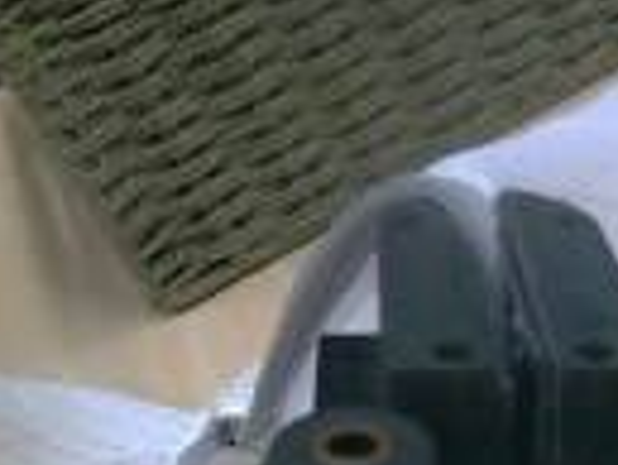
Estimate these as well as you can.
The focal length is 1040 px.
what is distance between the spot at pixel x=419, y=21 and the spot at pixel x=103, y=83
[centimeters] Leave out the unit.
10.1
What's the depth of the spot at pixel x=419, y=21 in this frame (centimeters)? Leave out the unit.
33.2
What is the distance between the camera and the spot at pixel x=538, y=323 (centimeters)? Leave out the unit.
8.4
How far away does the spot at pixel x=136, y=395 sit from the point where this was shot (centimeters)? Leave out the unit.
32.6
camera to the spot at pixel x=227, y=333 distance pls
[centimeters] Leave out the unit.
33.3
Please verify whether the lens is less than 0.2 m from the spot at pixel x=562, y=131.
No
